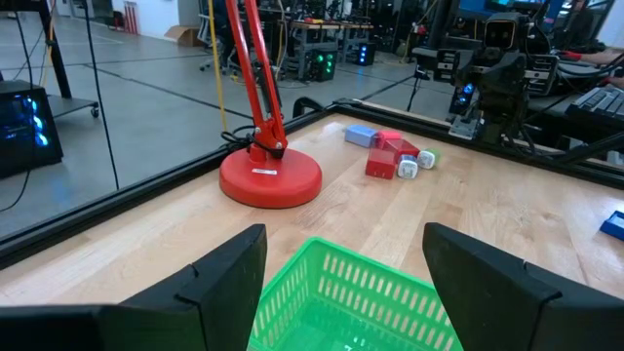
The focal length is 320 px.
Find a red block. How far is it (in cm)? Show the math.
Position in the image: (380, 164)
Opposite edges: (378, 177), (384, 150)
Apparent span = sqrt((384 - 378)^2 + (177 - 150)^2) = 28 px
True span: about 4.7 cm
Distance = focal length * true span / apparent span = 320 * 4.7 / 28 = 53.7 cm
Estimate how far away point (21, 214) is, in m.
1.537
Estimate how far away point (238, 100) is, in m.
3.646
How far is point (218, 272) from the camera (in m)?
0.070
